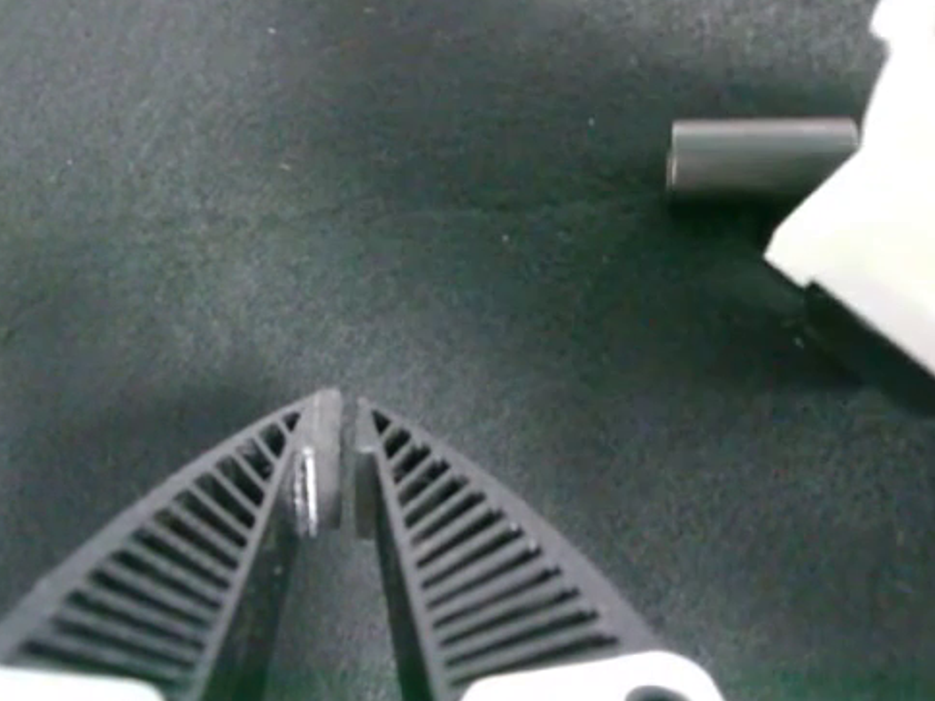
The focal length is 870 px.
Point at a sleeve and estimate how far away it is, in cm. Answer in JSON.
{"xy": [758, 155], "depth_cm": 17.1}
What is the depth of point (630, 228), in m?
0.185
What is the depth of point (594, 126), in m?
0.197
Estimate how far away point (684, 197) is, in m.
0.179
